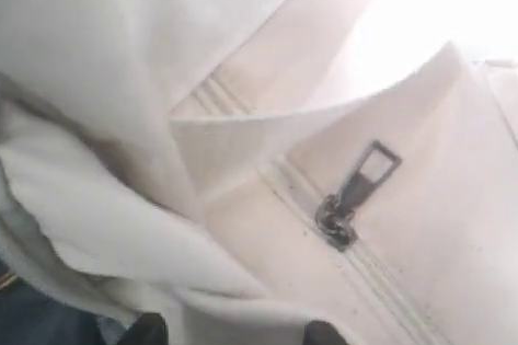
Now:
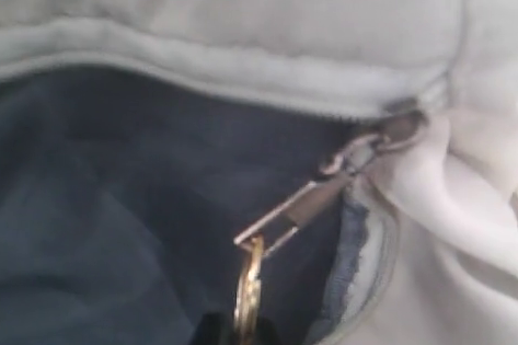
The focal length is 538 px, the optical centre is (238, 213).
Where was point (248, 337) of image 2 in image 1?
on the gripper
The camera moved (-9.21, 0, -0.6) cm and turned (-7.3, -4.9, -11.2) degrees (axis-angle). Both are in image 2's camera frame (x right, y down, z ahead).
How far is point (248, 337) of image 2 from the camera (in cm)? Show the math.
Match in image 1: it moves with the camera, so can't triangulate
Estimated depth: about 10.5 cm
